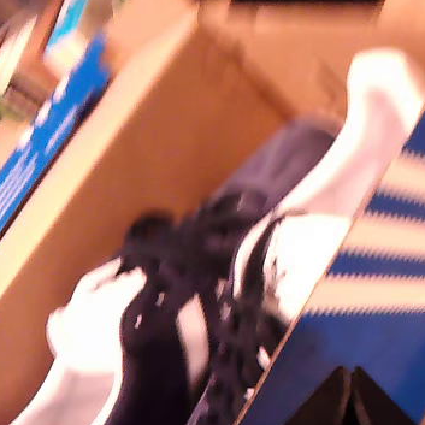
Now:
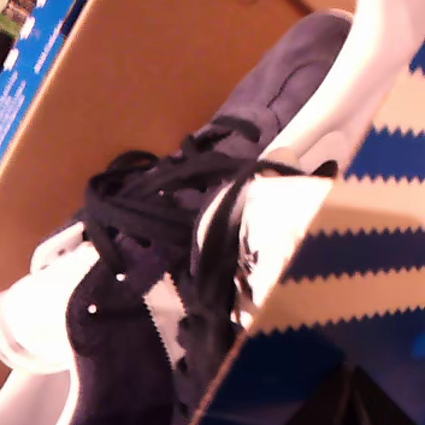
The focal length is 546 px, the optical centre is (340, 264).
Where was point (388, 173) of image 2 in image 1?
[379, 207]
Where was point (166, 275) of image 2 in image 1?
[196, 294]
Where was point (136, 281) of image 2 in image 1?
[172, 298]
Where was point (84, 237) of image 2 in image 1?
[123, 269]
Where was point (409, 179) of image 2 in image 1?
[391, 213]
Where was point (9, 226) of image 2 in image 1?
[51, 263]
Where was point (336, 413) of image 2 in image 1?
on the gripper
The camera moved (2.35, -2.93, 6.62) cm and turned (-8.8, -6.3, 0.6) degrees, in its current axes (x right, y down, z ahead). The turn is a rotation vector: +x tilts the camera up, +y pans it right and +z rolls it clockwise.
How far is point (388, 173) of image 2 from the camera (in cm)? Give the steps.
In image 1: (379, 207)
Lens distortion: small
Without the rotation = (379, 207) rotated by (8.8, 6.3, -0.6) degrees = (441, 118)
Disparity in y = 118 - 173 = -55 px
Pixels from centre = 118 - 264 = -146 px
Depth = (focal length * move down - pixels from centre * move ahead) / disparity = (546 * (-2.93) - (-146) * 6.62) / (-55) = (-1599.78 - (-966.52)) / (-55) = -633.26 / (-55) = 11.5 cm
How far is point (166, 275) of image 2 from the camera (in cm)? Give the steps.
In image 1: (196, 294)
Lens distortion: small
Without the rotation = (196, 294) rotated by (8.8, 6.3, -0.6) degrees = (258, 211)
Disparity in x = 258 - 166 = 92 px
Pixels from centre = 258 - 340 = -82 px
Depth = (focal length * move right - pixels from centre * move ahead) / disparity = (546 * 2.35 - (-82) * 6.62) / 92 = (1283.1 - (-542.84)) / 92 = 1825.94 / 92 = 19.8 cm
